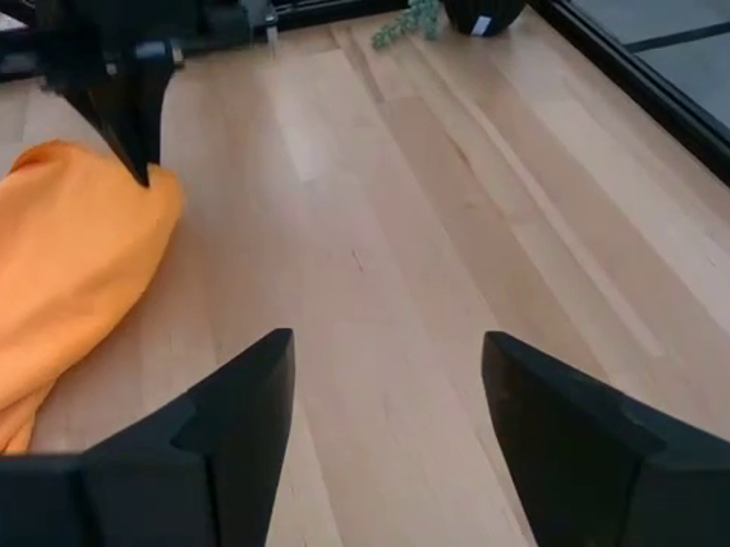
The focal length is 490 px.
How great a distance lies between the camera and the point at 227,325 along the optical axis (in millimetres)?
340

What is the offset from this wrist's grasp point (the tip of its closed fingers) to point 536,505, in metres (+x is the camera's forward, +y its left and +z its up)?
(-0.024, -0.023, -0.021)

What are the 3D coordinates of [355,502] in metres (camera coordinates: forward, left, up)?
(0.273, 0.006, -0.127)

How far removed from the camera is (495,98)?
488 millimetres

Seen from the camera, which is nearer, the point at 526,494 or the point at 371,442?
the point at 526,494

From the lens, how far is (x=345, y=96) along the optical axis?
0.489 meters

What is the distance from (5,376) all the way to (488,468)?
11.39 inches

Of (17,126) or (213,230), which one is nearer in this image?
(213,230)

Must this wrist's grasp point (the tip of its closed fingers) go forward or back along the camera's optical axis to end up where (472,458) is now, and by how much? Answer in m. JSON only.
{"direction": "forward", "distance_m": 0.179}

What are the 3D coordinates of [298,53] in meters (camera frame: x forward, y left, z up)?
(0.535, 0.072, 0.238)

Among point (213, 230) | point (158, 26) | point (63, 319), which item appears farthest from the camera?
point (213, 230)

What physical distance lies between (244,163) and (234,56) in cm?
17.5

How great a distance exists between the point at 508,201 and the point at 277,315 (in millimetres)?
210

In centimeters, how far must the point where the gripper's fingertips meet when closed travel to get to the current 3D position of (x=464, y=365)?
22.5

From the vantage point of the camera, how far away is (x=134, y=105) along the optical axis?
301 mm

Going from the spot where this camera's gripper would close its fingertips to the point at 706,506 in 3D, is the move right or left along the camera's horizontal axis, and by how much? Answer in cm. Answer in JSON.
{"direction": "right", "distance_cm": 2.7}

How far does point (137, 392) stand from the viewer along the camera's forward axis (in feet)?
1.019

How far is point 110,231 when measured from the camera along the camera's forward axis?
0.319 meters

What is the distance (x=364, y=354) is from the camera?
1.075ft

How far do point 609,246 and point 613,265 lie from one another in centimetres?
1.7

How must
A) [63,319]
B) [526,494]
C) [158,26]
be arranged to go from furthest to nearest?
[63,319]
[158,26]
[526,494]

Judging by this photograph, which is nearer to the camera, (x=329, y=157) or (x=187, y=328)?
(x=187, y=328)

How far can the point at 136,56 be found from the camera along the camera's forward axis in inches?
11.07

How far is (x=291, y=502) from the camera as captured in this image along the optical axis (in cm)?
27.3

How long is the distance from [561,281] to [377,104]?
24.5 cm

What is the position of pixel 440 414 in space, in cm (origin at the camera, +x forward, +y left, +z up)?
(30.4, -4.6, -8.6)

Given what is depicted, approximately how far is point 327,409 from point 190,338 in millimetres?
108
